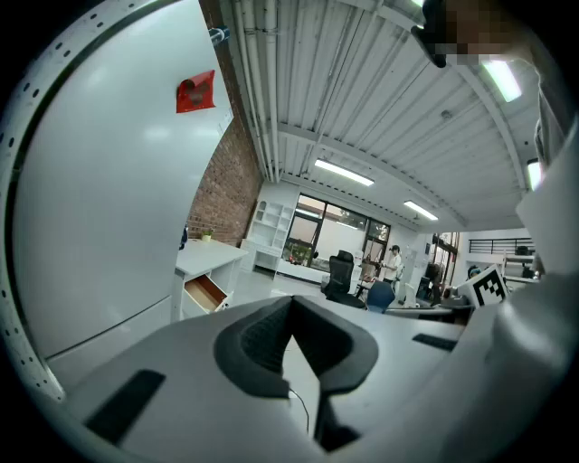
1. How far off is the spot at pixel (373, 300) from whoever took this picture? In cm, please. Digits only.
179.2
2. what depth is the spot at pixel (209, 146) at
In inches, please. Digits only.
17.6
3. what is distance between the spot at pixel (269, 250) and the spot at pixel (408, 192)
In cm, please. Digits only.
360.1
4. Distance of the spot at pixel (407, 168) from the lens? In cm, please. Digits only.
197.8
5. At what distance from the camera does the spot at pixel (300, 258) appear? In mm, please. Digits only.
4010
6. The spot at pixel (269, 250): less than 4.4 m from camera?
Yes
